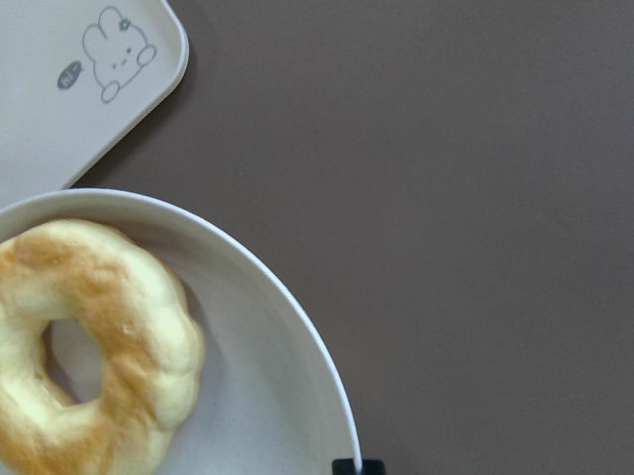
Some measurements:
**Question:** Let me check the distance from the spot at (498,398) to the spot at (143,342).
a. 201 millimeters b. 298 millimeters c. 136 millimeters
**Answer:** a.

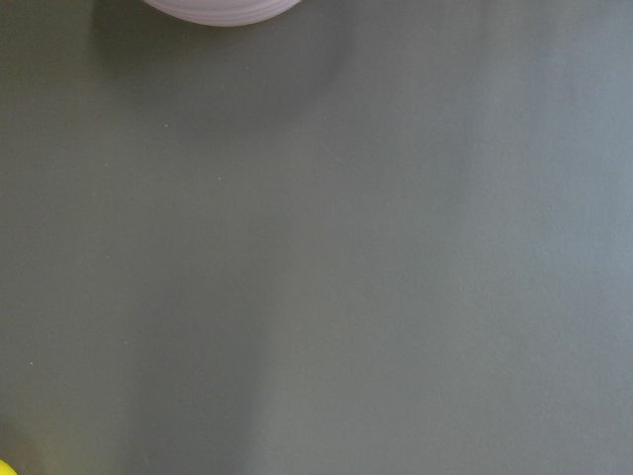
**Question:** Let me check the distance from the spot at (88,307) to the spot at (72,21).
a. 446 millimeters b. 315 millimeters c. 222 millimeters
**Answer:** c.

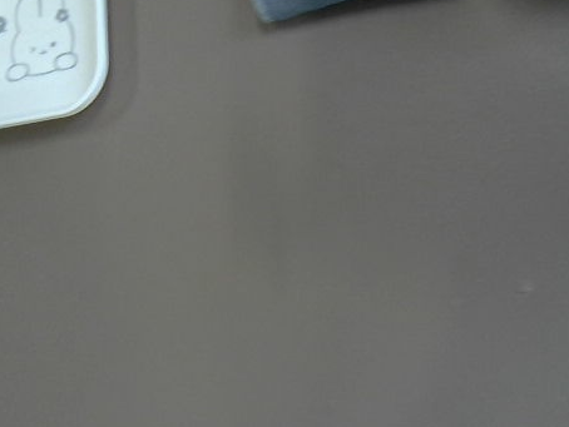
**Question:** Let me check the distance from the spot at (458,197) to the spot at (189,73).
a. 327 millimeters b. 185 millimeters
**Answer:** b.

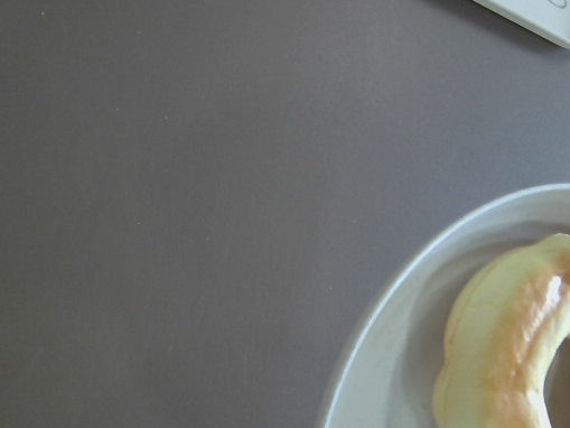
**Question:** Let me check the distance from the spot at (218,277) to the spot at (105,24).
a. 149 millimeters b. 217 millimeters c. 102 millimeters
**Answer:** a.

